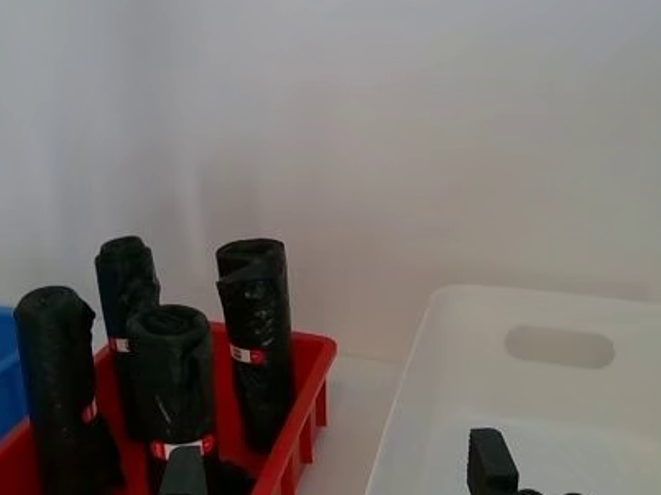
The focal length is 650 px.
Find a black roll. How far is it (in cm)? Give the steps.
Position in the image: (78, 456)
Endpoints: (31, 413), (94, 402)
Apparent span = √((94 − 31)² + (413 − 402)²) = 64 px
Real span ≈ 3.6 cm
Distance = focal length × real span ÷ apparent span = 650 × 3.6 ÷ 64 = 36.6 cm
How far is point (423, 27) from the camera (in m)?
0.498
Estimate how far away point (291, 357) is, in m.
0.472
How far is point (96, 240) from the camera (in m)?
0.662
